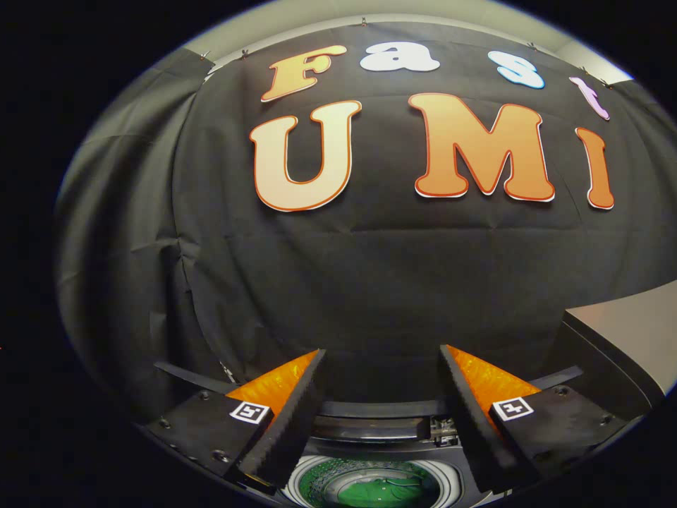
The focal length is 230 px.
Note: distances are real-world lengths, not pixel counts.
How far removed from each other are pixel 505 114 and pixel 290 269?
0.75 m

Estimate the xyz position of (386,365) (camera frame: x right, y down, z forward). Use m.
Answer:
(0.119, 0.357, 0.564)

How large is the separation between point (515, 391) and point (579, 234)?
2.100 ft

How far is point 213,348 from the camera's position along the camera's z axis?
65.9 centimetres

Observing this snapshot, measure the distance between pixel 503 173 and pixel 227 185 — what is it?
2.473ft

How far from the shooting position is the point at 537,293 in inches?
16.29

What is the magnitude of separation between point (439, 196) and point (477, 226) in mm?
116

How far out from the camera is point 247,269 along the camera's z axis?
64.2 centimetres

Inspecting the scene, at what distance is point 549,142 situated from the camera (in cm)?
34.9

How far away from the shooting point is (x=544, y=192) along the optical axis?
375mm

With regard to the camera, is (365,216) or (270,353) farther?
(270,353)

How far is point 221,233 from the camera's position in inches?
25.64

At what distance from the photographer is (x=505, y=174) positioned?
401 mm

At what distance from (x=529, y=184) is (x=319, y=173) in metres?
0.51

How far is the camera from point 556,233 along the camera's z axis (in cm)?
38.1

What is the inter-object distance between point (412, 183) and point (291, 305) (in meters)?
0.47

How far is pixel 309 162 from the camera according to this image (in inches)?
21.42

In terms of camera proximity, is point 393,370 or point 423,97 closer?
point 423,97

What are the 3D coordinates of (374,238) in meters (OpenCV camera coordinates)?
(0.079, -0.041, 0.517)

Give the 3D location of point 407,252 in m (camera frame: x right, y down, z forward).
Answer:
(0.153, -0.005, 0.500)

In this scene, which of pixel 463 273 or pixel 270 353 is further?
pixel 270 353
